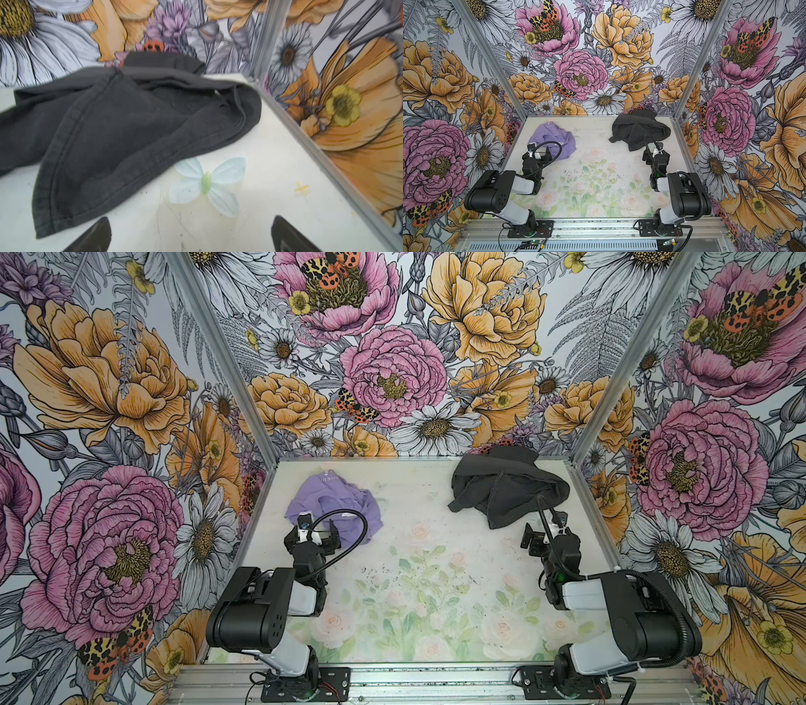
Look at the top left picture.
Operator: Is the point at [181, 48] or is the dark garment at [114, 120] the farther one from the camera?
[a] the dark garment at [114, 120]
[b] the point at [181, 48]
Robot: [b]
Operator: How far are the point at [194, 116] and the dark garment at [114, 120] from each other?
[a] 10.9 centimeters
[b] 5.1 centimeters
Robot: [a]
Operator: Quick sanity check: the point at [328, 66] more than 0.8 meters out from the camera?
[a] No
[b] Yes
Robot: [a]
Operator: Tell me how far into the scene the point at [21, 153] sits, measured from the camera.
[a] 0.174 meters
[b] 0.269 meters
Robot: [a]
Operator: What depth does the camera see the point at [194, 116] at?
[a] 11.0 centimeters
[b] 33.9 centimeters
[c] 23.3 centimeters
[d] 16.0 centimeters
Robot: [c]
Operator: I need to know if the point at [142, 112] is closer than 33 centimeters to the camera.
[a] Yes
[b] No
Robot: [a]
